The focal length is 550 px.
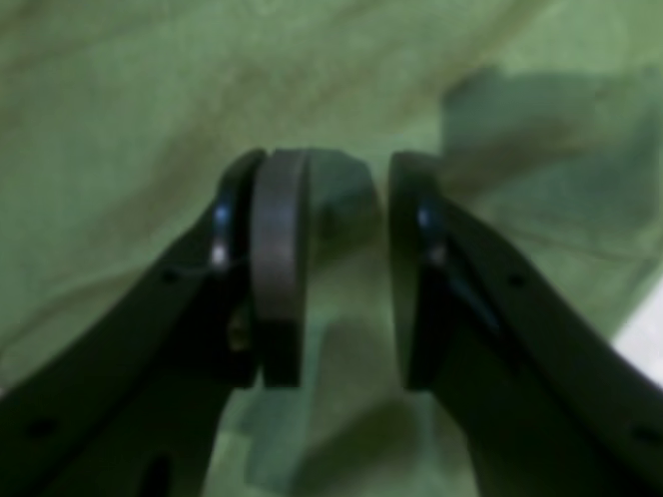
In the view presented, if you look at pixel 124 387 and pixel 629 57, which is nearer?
pixel 124 387

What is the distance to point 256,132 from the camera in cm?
12.8

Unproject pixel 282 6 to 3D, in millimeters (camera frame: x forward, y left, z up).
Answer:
(121, 11, 54)

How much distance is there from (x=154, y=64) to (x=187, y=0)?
0.057 ft

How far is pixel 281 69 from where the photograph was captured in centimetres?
12.3

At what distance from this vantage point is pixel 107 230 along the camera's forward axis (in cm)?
14.3

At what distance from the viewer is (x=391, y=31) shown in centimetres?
11.1

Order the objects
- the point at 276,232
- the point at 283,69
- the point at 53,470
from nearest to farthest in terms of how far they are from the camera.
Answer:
1. the point at 53,470
2. the point at 276,232
3. the point at 283,69

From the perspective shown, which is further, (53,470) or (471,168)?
(471,168)

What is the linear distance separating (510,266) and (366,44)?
0.059 metres

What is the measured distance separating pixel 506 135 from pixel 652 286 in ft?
0.180

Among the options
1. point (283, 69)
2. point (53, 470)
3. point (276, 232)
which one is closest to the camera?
point (53, 470)

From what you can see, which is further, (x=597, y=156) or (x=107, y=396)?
(x=597, y=156)

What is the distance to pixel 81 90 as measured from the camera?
0.455 ft

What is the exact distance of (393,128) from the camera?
0.391 feet

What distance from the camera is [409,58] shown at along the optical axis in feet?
0.370

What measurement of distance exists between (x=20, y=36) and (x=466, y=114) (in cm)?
11.3

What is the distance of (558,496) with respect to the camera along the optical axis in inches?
2.41

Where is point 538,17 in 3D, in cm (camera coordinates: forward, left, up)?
(10.8, -4.1, 4.6)

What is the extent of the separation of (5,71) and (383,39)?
98 millimetres

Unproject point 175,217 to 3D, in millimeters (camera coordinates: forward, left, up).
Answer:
(139, 39, 8)

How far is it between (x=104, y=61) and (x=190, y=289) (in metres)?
0.086

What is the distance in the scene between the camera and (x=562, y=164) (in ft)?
0.378
